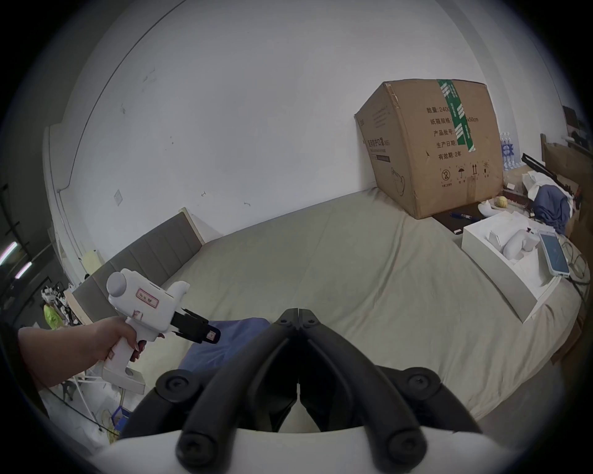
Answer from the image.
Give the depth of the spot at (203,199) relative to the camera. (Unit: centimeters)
130.4 cm
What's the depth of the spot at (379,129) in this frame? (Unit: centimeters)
61.5 cm
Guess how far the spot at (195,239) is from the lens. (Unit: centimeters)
137.9 cm
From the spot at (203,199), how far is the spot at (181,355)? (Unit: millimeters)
1235 mm
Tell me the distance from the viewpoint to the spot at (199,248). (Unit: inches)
55.0 in
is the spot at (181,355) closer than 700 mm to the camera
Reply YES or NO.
YES
